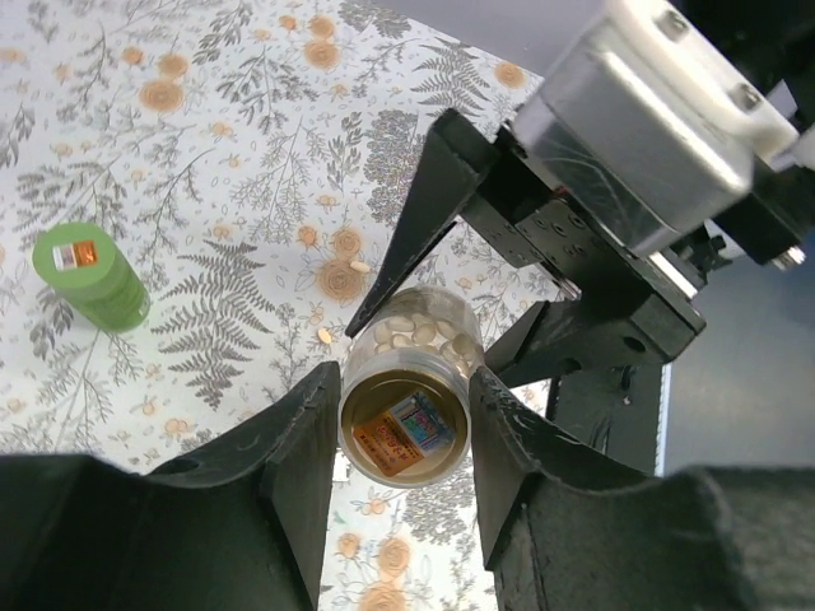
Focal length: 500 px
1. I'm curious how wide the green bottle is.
About 0.050 meters
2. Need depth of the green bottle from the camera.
About 0.331 meters
